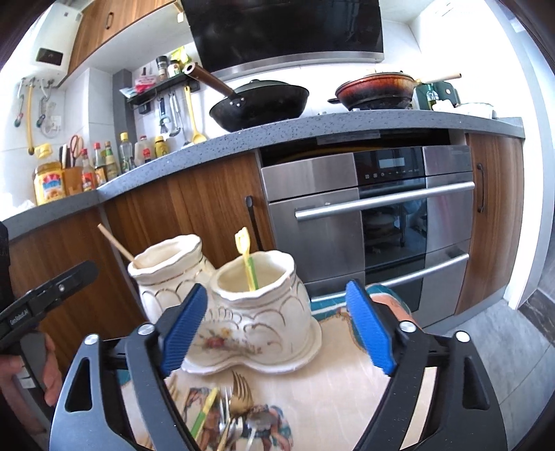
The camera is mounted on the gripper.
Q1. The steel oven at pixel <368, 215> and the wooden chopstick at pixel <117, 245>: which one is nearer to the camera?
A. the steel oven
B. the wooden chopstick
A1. B

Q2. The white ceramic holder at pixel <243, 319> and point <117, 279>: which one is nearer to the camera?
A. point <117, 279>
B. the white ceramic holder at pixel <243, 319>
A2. B

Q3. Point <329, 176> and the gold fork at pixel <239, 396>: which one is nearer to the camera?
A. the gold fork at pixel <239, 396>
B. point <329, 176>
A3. A

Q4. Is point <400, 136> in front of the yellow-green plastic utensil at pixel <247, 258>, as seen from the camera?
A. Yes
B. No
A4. B

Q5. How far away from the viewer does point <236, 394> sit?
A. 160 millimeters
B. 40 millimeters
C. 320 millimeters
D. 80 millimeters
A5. A

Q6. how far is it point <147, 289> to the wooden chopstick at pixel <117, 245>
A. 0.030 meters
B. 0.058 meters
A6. B

